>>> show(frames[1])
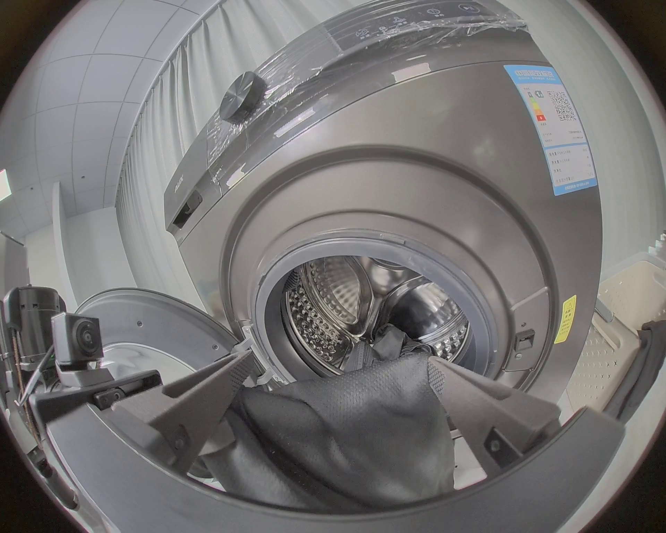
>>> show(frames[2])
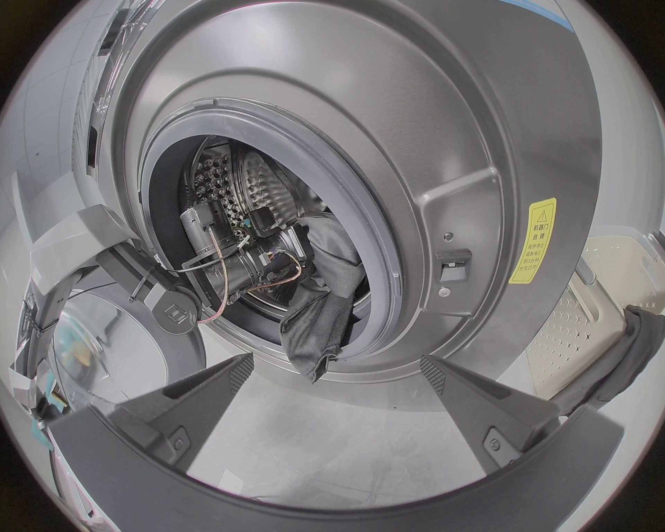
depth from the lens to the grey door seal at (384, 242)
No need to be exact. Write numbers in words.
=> Ten centimetres
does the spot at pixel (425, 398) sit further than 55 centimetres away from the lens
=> No
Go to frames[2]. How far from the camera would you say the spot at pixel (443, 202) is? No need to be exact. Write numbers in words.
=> Eight centimetres
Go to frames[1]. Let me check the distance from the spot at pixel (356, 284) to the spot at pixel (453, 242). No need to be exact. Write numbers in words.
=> Thirty-eight centimetres
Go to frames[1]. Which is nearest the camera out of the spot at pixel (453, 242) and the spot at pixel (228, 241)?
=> The spot at pixel (453, 242)
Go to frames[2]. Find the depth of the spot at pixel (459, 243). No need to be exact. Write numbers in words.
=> Nine centimetres
